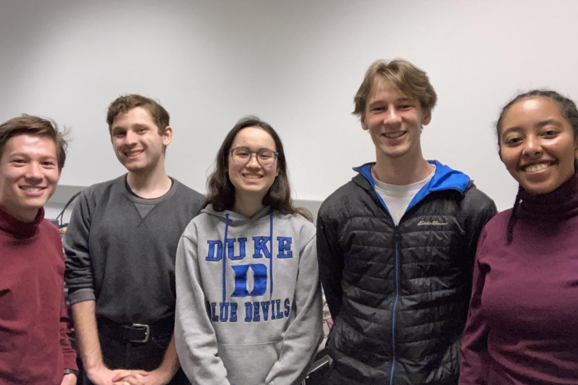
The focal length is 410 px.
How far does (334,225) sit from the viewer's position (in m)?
1.29

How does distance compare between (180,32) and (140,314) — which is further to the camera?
(180,32)

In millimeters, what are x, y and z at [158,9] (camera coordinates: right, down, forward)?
(-888, -1248, 2791)

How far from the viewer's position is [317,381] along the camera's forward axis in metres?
1.88

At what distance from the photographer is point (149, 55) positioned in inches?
113

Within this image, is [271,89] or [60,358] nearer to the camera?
[60,358]

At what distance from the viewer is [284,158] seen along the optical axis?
4.98ft

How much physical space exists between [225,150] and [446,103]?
48.4 inches

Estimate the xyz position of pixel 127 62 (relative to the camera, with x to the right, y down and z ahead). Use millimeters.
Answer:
(-1161, -937, 2947)

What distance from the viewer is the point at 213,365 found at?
1.27 metres

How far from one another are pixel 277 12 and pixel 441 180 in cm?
169

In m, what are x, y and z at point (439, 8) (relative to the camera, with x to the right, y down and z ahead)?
(0.75, -0.92, 2.06)

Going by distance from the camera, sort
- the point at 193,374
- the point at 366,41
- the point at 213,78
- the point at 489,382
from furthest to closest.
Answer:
the point at 213,78, the point at 366,41, the point at 193,374, the point at 489,382

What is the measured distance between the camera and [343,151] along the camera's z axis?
236 centimetres

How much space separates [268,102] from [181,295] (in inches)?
59.2

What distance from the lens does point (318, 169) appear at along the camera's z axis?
2.44 metres

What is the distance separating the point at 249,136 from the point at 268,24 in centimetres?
136

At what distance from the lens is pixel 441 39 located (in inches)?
81.3

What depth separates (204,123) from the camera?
273 centimetres

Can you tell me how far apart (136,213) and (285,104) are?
4.18ft

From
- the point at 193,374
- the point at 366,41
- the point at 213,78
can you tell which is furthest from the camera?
the point at 213,78

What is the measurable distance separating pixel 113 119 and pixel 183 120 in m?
1.22

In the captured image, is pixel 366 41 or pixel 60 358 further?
pixel 366 41
